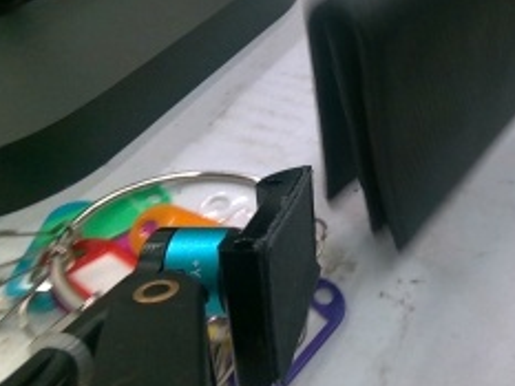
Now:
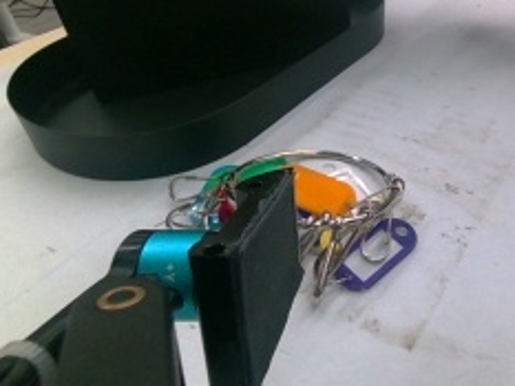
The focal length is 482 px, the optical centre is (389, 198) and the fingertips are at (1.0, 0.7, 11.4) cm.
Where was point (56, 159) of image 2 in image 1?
out of view
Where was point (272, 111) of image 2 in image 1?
[152, 105]
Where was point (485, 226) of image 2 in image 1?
[436, 275]
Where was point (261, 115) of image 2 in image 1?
[137, 112]
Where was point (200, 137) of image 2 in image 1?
[39, 152]
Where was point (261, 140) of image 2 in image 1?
[129, 154]
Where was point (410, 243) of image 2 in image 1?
[336, 314]
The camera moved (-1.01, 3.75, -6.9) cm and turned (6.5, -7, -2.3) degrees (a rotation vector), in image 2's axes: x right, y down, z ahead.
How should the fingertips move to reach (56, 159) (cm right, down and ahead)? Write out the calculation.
Match in image 1: out of view, so can't triangulate
Estimated depth ≈ 26.0 cm
Right of the camera ≈ -18.2 cm
Down from the camera ≈ -2.1 cm
Offset = (right, down, depth) - fingertips = (-18.2, -2.1, 26.0) - (1.0, 0.7, 11.4) = (-19.2, -2.8, 14.6) cm
Between the fingers? no
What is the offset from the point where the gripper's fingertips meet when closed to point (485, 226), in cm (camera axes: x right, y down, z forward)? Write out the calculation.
Match in image 1: (436, 275)
Lens distortion: small
Corrected for the turn = (436, 275) rotated by (-6.5, 7, 2.3) degrees = (494, 338)
Disparity in y = 338 - 226 = 112 px
Pixels from centre = 338 - 198 = 140 px
Depth = (focal length × move down - pixels from centre × move ahead) / disparity = (482 × 3.75 - 140 × (-6.9)) / 112 = (1807.5 - (-966)) / 112 = 2773.5 / 112 = 24.8 cm
Right of the camera = (x - centre x) × depth / focal length = (485 - 389) × 24.8 / 482 = 4.9 cm
Down from the camera = (y - centre y) × depth / focal length = (226 - 198) × 24.8 / 482 = 1.4 cm
Offset = (right, down, depth) - fingertips = (4.9, 1.4, 24.8) - (1.0, 0.7, 11.4) = (3.9, 0.7, 13.4) cm
Between the fingers? no
